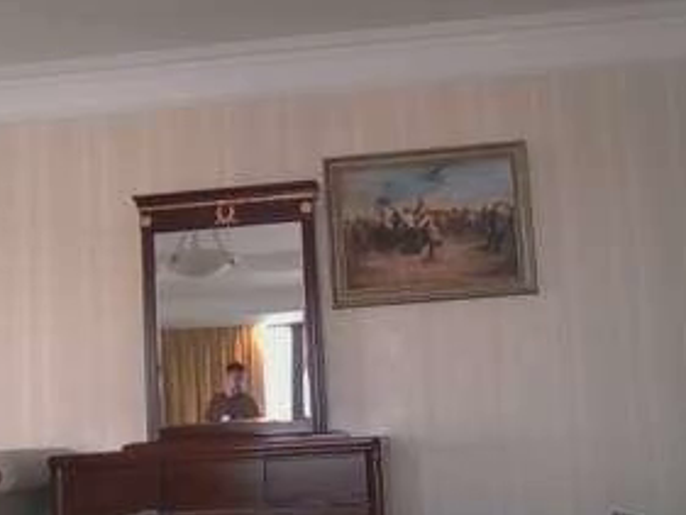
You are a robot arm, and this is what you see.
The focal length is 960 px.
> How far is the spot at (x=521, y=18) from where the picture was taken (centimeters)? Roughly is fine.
about 378 cm
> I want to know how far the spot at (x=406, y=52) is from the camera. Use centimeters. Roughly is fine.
about 385 cm
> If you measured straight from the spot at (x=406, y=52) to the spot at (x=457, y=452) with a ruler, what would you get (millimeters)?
about 1582 mm
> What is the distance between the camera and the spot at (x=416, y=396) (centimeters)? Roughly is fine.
about 360 cm
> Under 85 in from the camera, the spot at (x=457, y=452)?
no
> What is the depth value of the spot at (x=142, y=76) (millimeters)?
about 3930 mm
